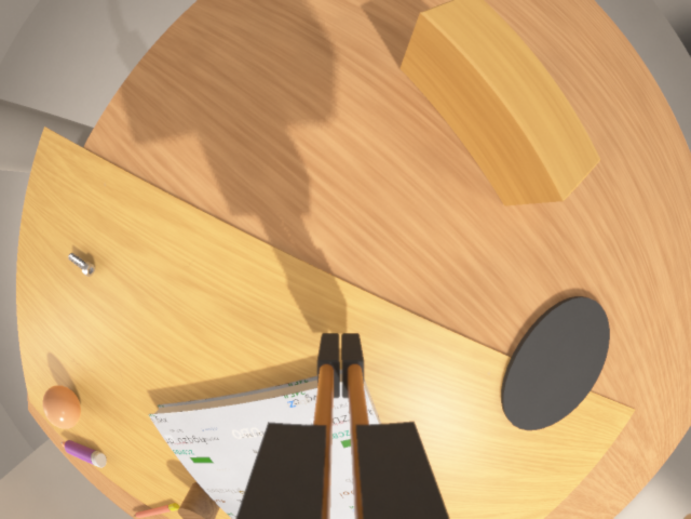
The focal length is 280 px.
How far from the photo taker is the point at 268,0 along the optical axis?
0.382 feet

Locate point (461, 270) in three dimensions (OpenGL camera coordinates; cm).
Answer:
(6.0, -0.6, -13.7)

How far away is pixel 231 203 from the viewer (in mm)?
133

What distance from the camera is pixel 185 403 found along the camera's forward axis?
0.476ft

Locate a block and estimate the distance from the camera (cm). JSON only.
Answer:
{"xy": [499, 102], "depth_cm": 8.2}

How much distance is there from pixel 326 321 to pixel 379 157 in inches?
3.34

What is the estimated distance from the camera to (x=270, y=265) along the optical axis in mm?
135

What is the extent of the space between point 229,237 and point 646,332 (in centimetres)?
34.0

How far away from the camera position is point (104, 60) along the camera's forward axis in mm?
884

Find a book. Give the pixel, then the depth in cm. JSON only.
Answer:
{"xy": [238, 431], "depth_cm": 13.4}

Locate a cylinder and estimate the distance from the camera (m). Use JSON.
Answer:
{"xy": [198, 504], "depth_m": 0.135}

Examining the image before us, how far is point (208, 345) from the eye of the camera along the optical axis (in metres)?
0.140

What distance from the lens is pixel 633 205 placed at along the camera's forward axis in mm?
130

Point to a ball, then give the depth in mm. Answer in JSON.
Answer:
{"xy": [66, 404], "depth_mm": 127}

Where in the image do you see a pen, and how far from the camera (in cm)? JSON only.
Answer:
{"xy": [158, 510], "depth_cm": 16.0}

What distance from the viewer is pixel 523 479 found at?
0.158m

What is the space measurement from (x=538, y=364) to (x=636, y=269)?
0.404 ft

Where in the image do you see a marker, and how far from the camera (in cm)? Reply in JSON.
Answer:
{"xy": [95, 453], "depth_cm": 15.0}

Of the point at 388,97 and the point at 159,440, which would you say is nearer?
the point at 388,97

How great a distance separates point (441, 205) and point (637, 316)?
21.1 cm

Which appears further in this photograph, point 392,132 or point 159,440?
point 159,440

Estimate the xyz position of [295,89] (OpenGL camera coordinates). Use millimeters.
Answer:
(-26, 87, -125)
